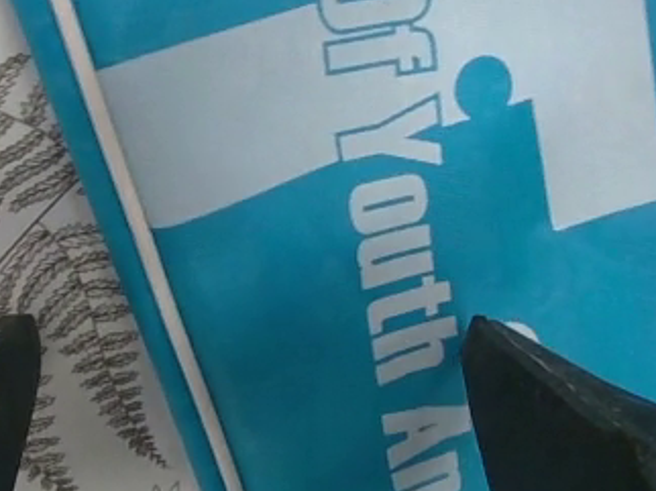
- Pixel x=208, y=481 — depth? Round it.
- 6 inches
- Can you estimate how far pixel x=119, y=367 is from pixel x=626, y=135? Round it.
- 4 inches
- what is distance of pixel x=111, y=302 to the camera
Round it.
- 6 inches
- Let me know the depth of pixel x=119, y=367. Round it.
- 6 inches
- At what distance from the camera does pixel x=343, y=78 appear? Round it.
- 5 inches
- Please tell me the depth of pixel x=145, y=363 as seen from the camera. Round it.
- 6 inches
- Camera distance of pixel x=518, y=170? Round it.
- 6 inches
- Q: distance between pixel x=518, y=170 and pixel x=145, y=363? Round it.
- 3 inches
